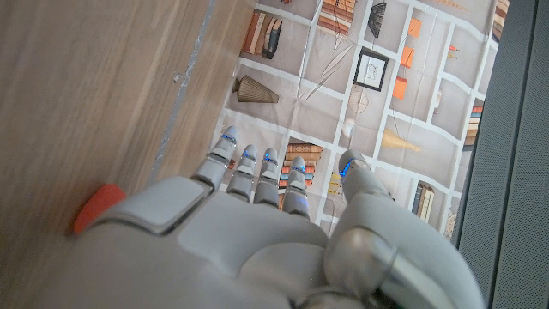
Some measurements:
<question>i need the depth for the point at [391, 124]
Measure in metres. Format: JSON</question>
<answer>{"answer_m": 0.619}</answer>
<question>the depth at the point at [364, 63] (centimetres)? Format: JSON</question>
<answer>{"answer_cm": 60.5}</answer>
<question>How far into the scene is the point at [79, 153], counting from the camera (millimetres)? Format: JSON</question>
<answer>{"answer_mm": 146}</answer>
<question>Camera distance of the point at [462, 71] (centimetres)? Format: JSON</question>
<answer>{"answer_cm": 65.5}</answer>
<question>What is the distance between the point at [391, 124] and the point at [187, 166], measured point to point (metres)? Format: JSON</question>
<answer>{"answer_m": 0.613}</answer>
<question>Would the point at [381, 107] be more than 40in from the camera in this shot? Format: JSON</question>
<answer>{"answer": false}</answer>
